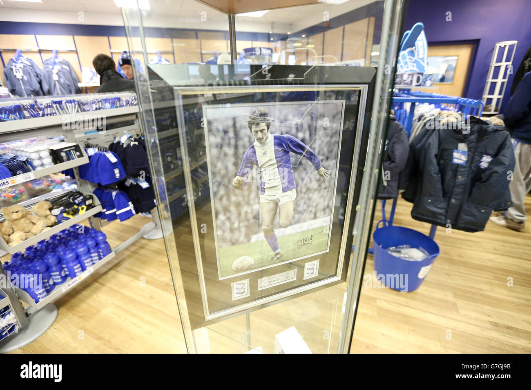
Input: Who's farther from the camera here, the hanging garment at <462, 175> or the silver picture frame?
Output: Looks like the hanging garment.
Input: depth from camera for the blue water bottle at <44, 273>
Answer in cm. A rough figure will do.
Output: The depth is 169 cm.
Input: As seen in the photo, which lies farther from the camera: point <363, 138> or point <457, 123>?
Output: point <457, 123>
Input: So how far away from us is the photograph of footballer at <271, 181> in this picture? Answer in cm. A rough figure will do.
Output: Its depth is about 71 cm.
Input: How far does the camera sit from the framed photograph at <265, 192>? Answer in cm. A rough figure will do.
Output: The framed photograph at <265, 192> sits about 72 cm away.
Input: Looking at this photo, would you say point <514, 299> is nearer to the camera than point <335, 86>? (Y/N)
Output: N.
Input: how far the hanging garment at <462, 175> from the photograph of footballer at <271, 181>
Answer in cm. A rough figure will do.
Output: My estimate is 155 cm.
